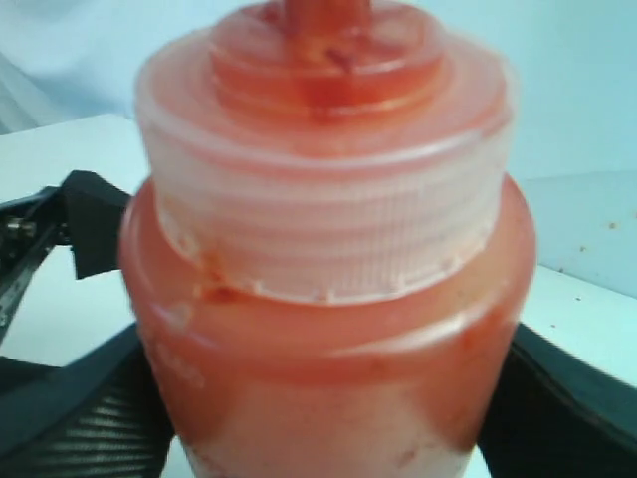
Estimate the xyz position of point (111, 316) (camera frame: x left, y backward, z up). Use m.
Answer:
(0.176, -0.422, -0.083)

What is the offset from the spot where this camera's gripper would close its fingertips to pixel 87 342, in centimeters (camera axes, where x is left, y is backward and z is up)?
(18.5, -27.2, -6.4)

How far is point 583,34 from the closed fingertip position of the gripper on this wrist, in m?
0.376

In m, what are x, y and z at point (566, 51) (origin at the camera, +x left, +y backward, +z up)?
(-0.198, -0.395, 0.134)

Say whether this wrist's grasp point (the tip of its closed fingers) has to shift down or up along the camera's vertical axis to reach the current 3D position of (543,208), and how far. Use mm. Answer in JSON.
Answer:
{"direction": "up", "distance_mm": 43}

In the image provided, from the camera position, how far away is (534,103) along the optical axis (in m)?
0.428

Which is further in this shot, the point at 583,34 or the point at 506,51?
the point at 506,51

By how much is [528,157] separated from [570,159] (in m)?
0.036

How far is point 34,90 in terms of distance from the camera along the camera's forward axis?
109.0cm

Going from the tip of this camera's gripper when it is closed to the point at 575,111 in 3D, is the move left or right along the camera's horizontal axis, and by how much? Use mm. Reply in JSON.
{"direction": "right", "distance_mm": 211}

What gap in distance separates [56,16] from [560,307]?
0.963m

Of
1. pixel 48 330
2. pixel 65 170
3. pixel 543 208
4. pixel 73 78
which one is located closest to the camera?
pixel 48 330

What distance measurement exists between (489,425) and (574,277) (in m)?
0.434

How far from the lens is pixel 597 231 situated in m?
0.446

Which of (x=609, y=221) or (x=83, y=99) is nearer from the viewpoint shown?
(x=609, y=221)

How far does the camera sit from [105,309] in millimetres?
431

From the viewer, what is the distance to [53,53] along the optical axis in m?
0.980

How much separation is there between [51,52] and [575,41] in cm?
96.3

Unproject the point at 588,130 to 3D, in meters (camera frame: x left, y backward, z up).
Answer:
(-0.223, -0.408, 0.072)

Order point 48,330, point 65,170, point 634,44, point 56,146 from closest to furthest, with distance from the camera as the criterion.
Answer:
point 634,44
point 48,330
point 65,170
point 56,146

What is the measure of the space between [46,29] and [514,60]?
2.979 feet

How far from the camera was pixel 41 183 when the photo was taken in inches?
26.78

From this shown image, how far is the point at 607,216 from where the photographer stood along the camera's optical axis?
43.5 centimetres

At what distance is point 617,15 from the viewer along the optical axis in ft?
1.189

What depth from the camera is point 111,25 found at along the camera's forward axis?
2.691ft

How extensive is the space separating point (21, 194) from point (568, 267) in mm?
658

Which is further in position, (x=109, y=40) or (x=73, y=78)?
(x=73, y=78)
